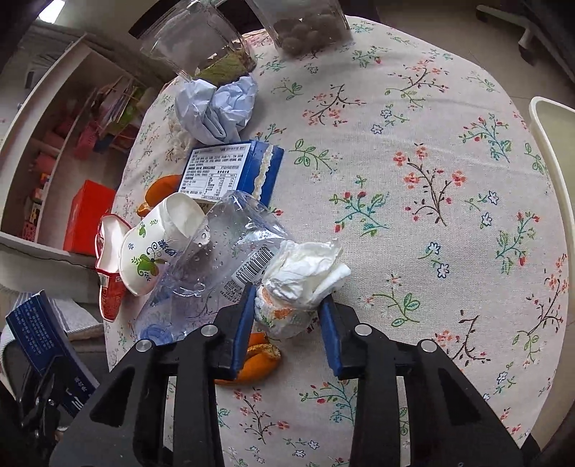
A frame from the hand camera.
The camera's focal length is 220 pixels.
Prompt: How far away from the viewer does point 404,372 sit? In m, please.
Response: I'd estimate 0.063 m.

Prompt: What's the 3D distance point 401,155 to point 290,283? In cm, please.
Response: It's about 11.3 cm.

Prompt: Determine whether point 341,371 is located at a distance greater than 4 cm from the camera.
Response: yes

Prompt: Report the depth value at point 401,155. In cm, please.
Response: 13.2 cm or so.

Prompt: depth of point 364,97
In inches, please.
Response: Roughly 6.0 in.

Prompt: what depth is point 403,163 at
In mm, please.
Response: The depth is 130 mm.

